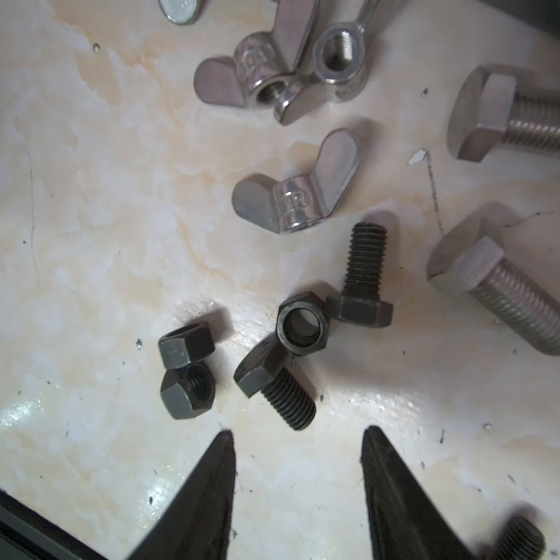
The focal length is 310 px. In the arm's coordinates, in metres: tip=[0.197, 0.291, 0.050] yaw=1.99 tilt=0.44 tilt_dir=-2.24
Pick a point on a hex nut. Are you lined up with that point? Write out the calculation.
Hex nut: at (187, 386)
Spot straight below the gripper: (323, 391)
Gap right in the picture ≈ -0.053 m
Gap up in the picture ≈ 0.005 m
Picture right, in the arm's axes = (cos(yaw), sin(yaw)) = (cos(1.99), sin(1.99)) = (-0.407, 0.913)
Picture up, in the arm's axes = (-sin(yaw), cos(yaw)) = (-0.913, -0.407)
Move = gap right × picture right + gap up × picture up = -0.053 × (-0.407, 0.913) + 0.005 × (-0.913, -0.407) = (0.017, -0.050) m
Goal = tip + move = (0.197, 0.291) + (0.017, -0.050) = (0.214, 0.241) m
Length of the move = √(0.017² + (-0.050)²) = 0.053 m
Lined up (within 0.02 m)? 0.053 ≥ 0.02, so no
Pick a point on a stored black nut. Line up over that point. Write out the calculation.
Stored black nut: at (187, 345)
Spot straight below the gripper: (323, 391)
Gap right in the picture ≈ -0.050 m
Gap up in the picture ≈ 0.022 m
Picture right, in the arm's axes = (cos(yaw), sin(yaw)) = (cos(1.99), sin(1.99)) = (-0.407, 0.913)
Picture up, in the arm's axes = (-sin(yaw), cos(yaw)) = (-0.913, -0.407)
Move = gap right × picture right + gap up × picture up = -0.050 × (-0.407, 0.913) + 0.022 × (-0.913, -0.407) = (0.000, -0.055) m
Goal = tip + move = (0.197, 0.291) + (0.000, -0.055) = (0.197, 0.236) m
Length of the move = √(0.000² + (-0.055)²) = 0.055 m
Lined up to begin with (within 0.02 m)? 0.055 ≥ 0.02, so no
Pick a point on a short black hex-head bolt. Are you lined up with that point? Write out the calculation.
Short black hex-head bolt: at (358, 308)
Spot straight below the gripper: (323, 391)
Gap right in the picture ≈ 0.015 m
Gap up in the picture ≈ 0.039 m
Picture right, in the arm's axes = (cos(yaw), sin(yaw)) = (cos(1.99), sin(1.99)) = (-0.407, 0.913)
Picture up, in the arm's axes = (-sin(yaw), cos(yaw)) = (-0.913, -0.407)
Move = gap right × picture right + gap up × picture up = 0.015 × (-0.407, 0.913) + 0.039 × (-0.913, -0.407) = (-0.042, -0.002) m
Goal = tip + move = (0.197, 0.291) + (-0.042, -0.002) = (0.155, 0.289) m
Length of the move = √((-0.042)² + (-0.002)²) = 0.042 m
Lined up (within 0.02 m)? 0.042 ≥ 0.02, so no
